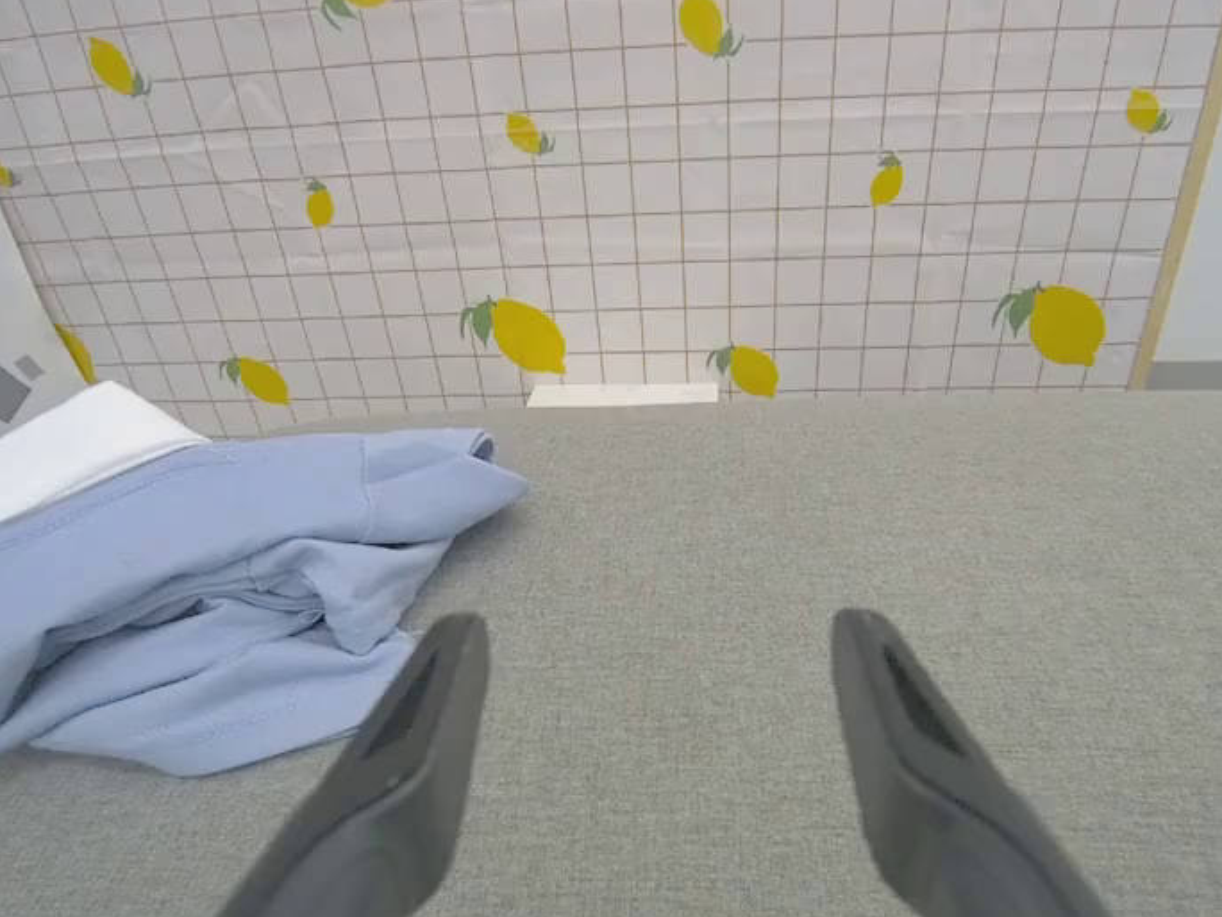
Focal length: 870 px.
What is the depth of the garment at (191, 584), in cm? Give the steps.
Physical span ≈ 12.4 cm
Endpoints: (188, 773), (195, 437)
Span in pixels = √((195 - 188)² + (773 - 437)²) = 336 px
Distance = focal length × physical span / span in pixels = 870 × 12.4 / 336 = 32.1 cm
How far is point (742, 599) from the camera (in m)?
0.335
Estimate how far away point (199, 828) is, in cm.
27.8
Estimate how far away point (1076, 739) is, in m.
0.270
